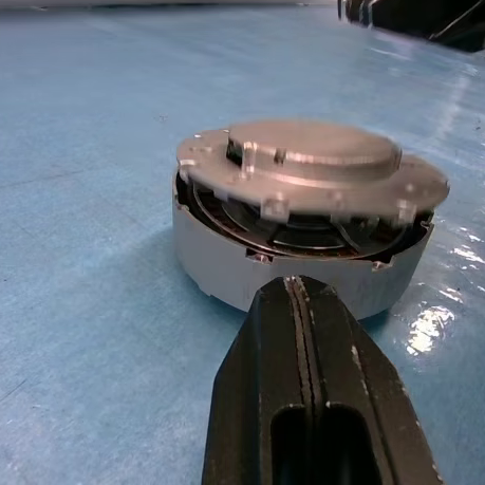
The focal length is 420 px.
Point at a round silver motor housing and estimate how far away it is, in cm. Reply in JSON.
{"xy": [323, 202], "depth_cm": 10.9}
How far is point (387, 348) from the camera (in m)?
0.139
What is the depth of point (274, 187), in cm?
11.3
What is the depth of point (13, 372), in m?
0.116
